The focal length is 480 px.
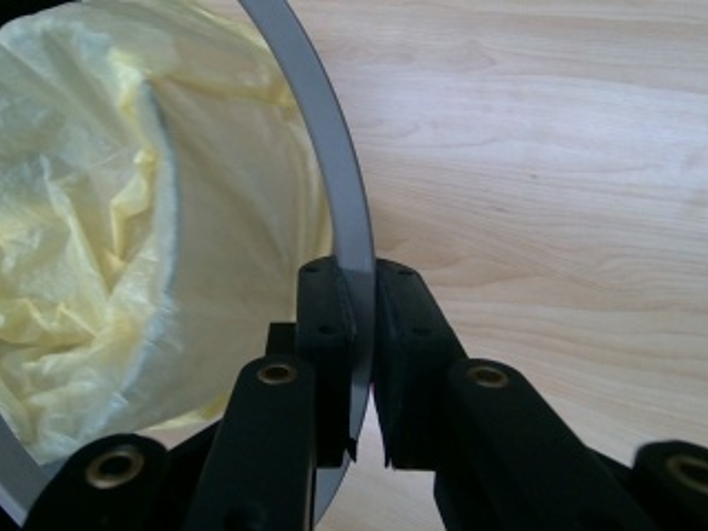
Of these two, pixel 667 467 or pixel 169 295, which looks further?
pixel 169 295

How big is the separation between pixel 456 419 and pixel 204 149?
186 mm

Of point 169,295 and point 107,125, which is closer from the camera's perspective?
point 169,295

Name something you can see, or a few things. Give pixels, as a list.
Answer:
- ring (332,189)

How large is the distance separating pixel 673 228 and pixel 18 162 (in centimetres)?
42.9

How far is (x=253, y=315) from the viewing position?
24.8cm

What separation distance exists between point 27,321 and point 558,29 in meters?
0.430

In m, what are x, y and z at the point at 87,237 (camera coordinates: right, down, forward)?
(-0.165, -0.017, 0.284)

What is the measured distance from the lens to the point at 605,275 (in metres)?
0.360

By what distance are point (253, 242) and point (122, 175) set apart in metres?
0.107

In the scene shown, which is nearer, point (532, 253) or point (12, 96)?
point (12, 96)

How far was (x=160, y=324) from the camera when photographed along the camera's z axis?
0.213m

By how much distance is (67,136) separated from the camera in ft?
0.884

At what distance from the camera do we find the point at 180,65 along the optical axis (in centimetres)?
21.0

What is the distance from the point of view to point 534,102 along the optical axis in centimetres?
38.5

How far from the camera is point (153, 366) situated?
0.219 metres

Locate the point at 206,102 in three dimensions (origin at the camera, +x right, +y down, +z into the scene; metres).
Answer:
(-0.070, -0.077, 0.222)

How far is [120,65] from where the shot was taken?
0.199 m
